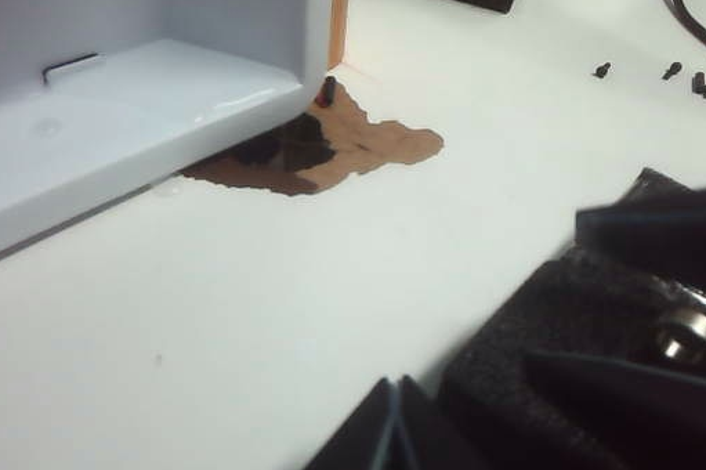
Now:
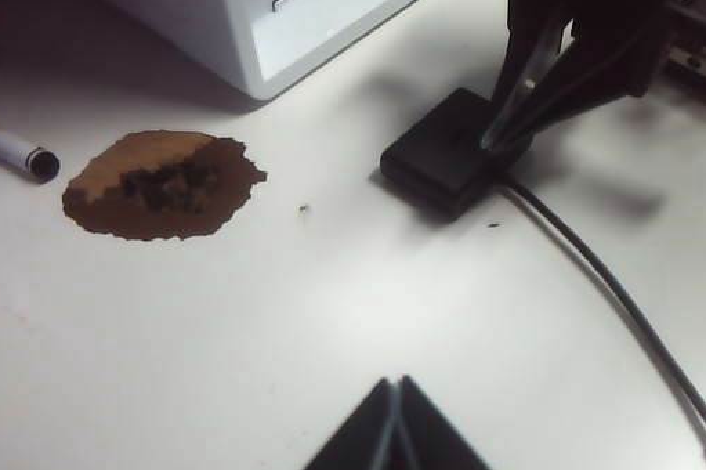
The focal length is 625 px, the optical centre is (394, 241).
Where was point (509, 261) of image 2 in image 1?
out of view
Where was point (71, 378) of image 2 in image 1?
out of view
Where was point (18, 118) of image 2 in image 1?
out of view
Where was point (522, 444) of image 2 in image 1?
out of view
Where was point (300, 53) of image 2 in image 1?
out of view
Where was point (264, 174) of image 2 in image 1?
out of view
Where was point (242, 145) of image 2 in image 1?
out of view
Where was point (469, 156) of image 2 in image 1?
out of view
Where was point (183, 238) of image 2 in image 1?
out of view
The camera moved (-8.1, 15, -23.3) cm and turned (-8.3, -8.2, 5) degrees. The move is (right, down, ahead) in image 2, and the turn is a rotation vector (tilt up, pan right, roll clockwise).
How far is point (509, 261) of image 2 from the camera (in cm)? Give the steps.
In image 1: out of view, so can't triangulate
Depth ≈ 29.1 cm
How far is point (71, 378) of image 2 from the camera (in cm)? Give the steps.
In image 1: out of view, so can't triangulate
Depth ≈ 26.5 cm
